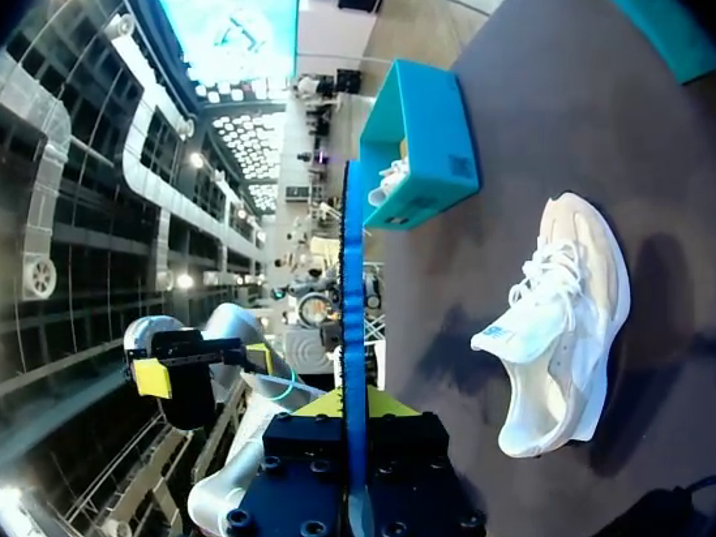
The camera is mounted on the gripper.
Q: Work out which of the spot at (472, 90) and the spot at (176, 193) is closer to the camera.
A: The spot at (472, 90).
Q: Say how far the spot at (305, 72) is from the spot at (515, 258). (Unit: m)
A: 6.50 m.
Q: Find the distance between the spot at (176, 193) and the spot at (292, 184). (Unit: m)
A: 2.94 m.
